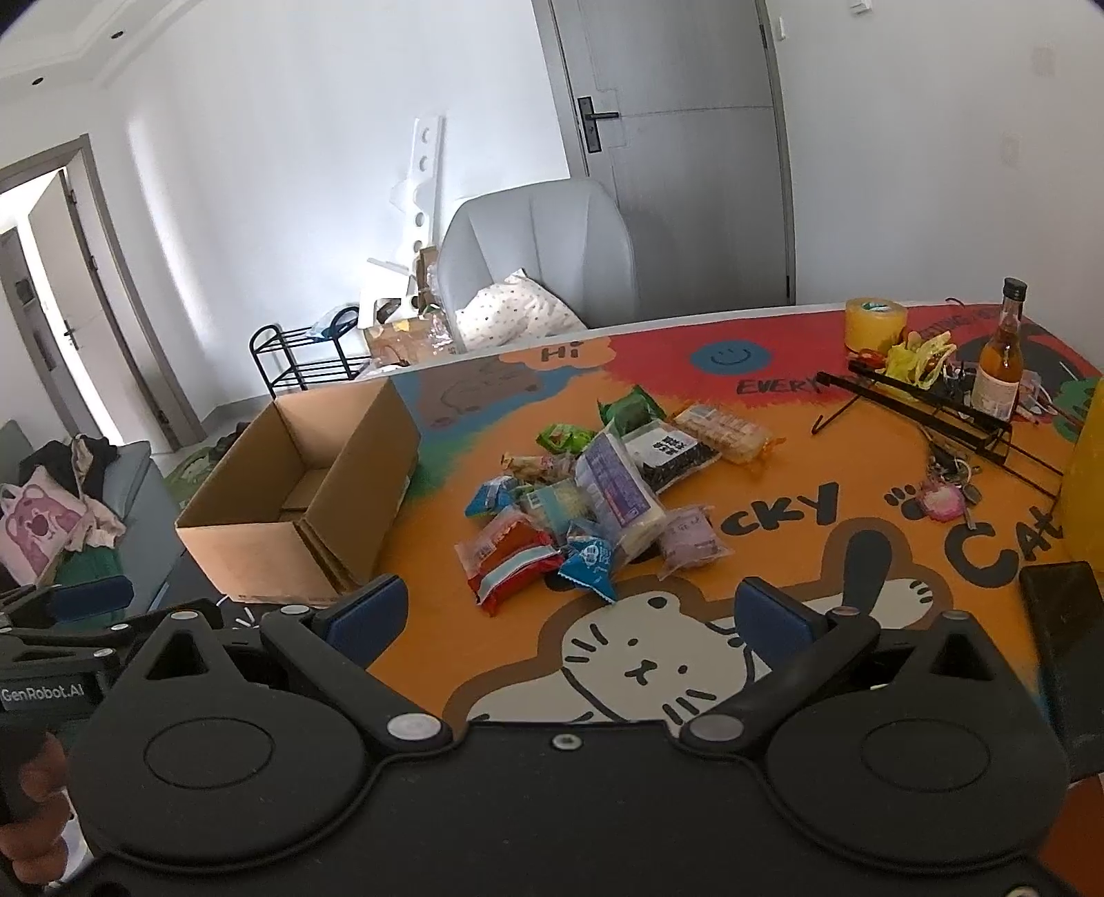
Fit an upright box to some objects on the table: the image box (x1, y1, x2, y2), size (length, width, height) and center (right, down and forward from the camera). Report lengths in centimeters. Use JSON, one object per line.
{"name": "red snack bag", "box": [455, 507, 563, 615], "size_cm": [6.7, 5.5, 3.2], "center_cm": [-3.3, 8.1, 37.4]}

